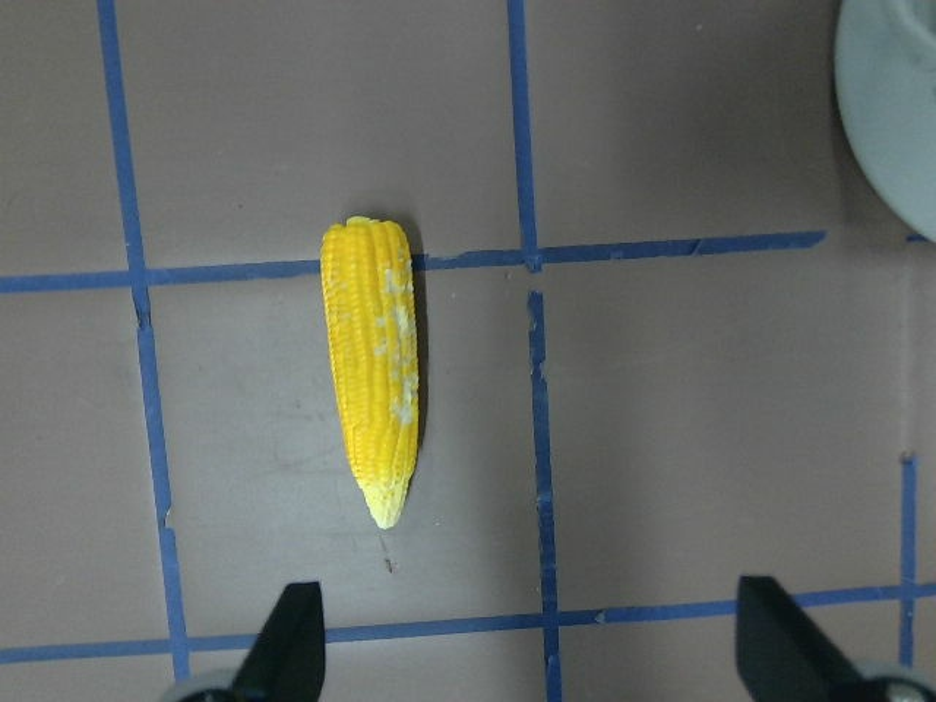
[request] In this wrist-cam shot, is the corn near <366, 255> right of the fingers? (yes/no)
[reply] no
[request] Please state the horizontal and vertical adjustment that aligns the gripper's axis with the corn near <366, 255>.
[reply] 0.072 m to the left; 0.087 m up
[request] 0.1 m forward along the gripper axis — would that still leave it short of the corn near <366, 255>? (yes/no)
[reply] yes
